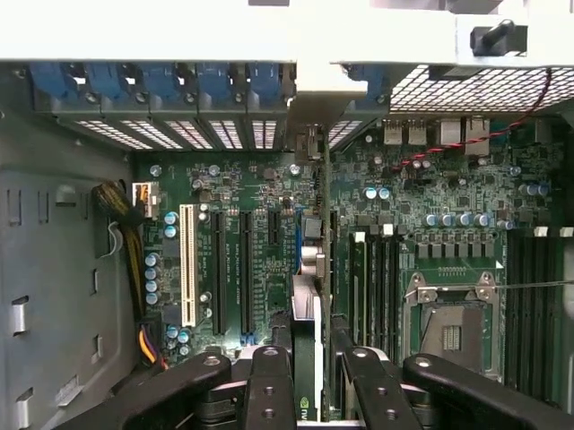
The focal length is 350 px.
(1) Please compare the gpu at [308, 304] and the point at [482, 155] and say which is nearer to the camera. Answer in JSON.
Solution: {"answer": "gpu at [308, 304]"}
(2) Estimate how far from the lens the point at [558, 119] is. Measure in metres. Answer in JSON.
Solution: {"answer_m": 0.242}
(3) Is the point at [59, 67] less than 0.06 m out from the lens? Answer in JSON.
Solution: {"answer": false}
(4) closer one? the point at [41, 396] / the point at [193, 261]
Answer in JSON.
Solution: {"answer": "point at [41, 396]"}
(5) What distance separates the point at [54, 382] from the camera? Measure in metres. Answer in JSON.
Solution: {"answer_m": 0.161}
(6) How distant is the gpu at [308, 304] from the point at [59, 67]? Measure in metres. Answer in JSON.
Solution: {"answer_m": 0.130}
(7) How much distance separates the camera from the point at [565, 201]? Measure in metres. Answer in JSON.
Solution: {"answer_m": 0.273}
